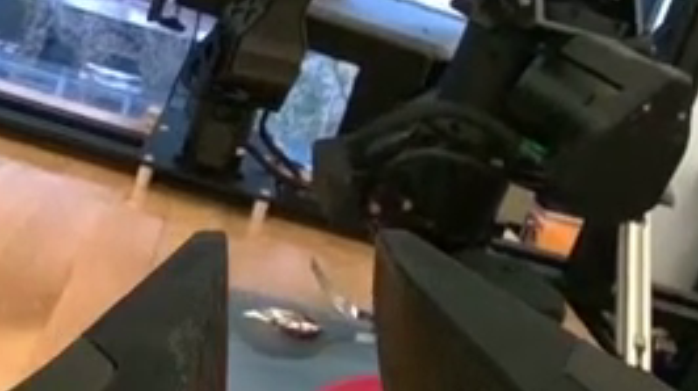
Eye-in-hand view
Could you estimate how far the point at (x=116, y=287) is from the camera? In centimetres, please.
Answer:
The distance from the camera to the point at (x=116, y=287) is 55.1 cm.
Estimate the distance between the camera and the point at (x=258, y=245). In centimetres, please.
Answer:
Seen from the camera, the point at (x=258, y=245) lies at a depth of 71.2 cm.
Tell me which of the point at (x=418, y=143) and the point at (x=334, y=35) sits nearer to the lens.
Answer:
Comparing the point at (x=418, y=143) and the point at (x=334, y=35), the smaller distance from the camera belongs to the point at (x=418, y=143).
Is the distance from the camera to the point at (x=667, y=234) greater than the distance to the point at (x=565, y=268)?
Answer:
yes
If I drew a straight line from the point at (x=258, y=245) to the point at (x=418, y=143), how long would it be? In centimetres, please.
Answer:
The distance of the point at (x=258, y=245) from the point at (x=418, y=143) is about 27.4 cm.
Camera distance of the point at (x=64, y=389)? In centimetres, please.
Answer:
From the viewpoint of this photo, the point at (x=64, y=389) is 6.5 cm away.
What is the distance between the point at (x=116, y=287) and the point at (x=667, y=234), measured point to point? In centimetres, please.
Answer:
Measured in 3D, the distance from the point at (x=116, y=287) to the point at (x=667, y=234) is 320.2 cm.
